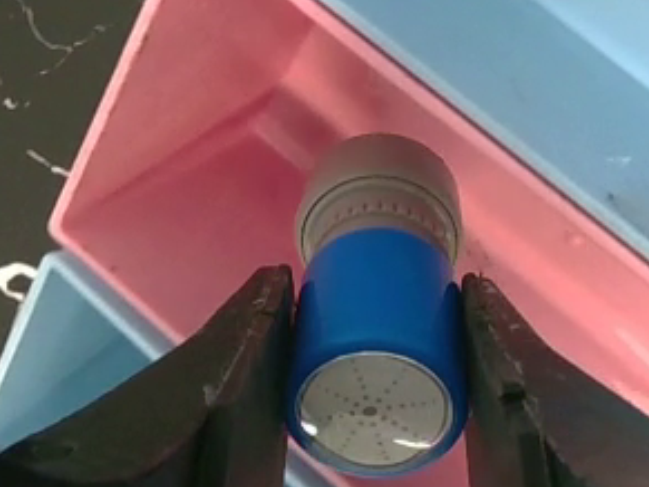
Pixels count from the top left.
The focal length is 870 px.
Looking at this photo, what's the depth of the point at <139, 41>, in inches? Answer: 5.7 inches.
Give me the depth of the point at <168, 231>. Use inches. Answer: 7.3 inches.
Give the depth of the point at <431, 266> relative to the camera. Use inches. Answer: 5.4 inches.
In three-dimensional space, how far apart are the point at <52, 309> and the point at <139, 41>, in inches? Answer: 2.6 inches.
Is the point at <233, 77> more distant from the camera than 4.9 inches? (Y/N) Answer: Y.
